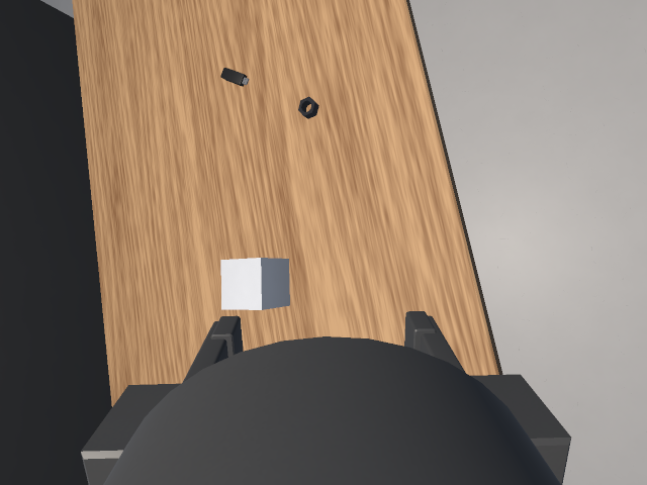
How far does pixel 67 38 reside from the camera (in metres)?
0.887

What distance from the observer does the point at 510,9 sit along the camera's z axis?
36.99 inches

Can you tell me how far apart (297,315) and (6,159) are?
0.652 meters

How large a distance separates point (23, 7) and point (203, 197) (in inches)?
27.16

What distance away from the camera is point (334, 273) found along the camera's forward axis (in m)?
0.425

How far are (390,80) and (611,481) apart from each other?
0.912m

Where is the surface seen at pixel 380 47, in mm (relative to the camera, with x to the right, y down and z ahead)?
(59, -202, 414)

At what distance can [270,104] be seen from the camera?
476 mm

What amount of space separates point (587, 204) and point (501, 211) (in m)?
0.167

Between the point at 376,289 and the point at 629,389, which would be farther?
the point at 629,389

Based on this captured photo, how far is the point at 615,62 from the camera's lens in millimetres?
838

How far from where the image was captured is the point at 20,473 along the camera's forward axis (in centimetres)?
62.9

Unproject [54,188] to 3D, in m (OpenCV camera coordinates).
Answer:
(-0.527, -0.106, 0.782)

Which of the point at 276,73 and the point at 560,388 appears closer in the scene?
the point at 276,73

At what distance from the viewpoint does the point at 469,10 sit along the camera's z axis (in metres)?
0.983

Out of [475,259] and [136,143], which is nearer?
[136,143]

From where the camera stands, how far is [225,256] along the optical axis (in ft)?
1.624
